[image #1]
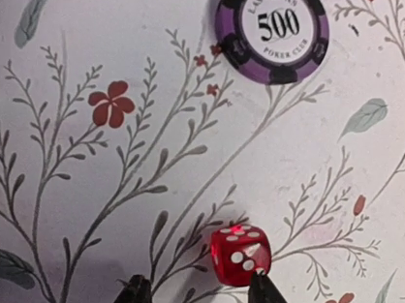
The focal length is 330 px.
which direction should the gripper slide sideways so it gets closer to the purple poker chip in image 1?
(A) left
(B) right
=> B
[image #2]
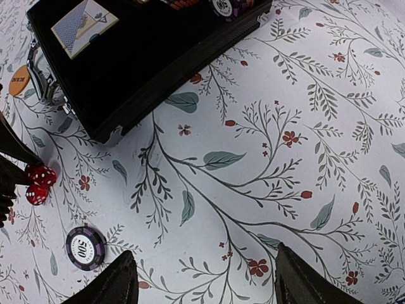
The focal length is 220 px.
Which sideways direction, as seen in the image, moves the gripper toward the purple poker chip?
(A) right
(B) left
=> B
